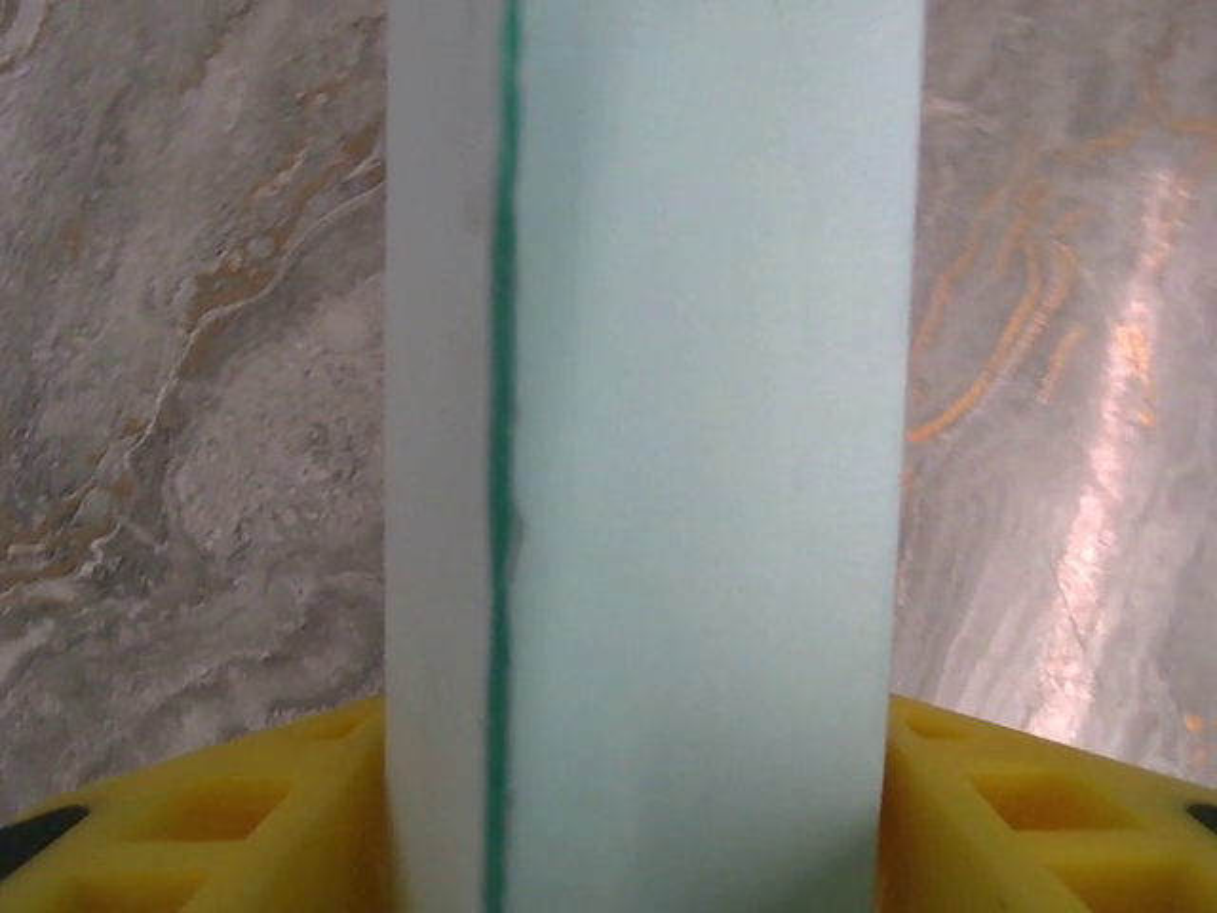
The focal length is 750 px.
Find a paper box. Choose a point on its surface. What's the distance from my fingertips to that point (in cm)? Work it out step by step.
Where the fingertips would meet: pixel (628, 738), depth ≈ 9.3 cm
Paper box: pixel (704, 381), depth ≈ 6.3 cm
Forward = object depth - fingertip depth = 6.3 - 9.3 = -3.0 cm
Right of the fingertips ≈ 0.6 cm
Down from the fingertips ≈ -4.1 cm
Total distance = sqrt(forward^2 + right^2 + down^2) = sqrt((-3.0)^2 + 0.6^2 + (-4.1)^2) = 5.1 cm
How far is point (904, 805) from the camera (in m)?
0.071
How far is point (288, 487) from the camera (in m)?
0.179
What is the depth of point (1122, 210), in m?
0.158
